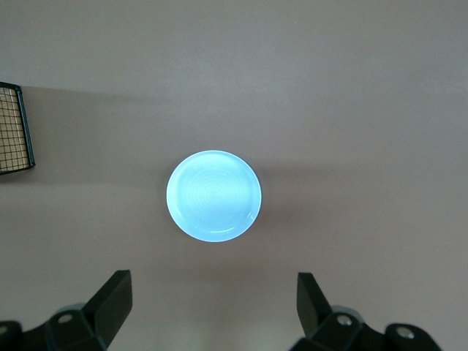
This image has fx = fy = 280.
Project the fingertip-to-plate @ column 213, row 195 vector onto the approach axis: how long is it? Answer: 39.9 centimeters ahead.
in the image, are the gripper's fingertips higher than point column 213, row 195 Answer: No.
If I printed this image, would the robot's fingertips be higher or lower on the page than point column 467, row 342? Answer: In the image, the robot's fingertips appear higher than point column 467, row 342.
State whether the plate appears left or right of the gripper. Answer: Confirmed: left.
